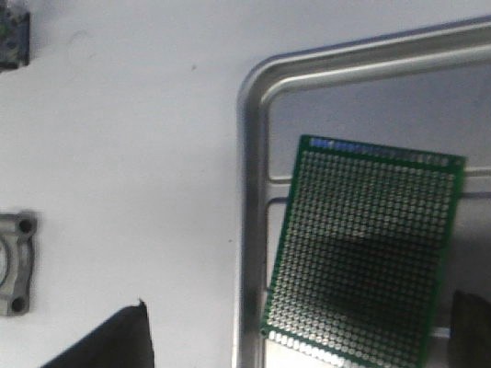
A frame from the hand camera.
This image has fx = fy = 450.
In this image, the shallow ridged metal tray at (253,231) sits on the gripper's left.
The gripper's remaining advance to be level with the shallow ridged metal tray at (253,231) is sixty-seven millimetres.
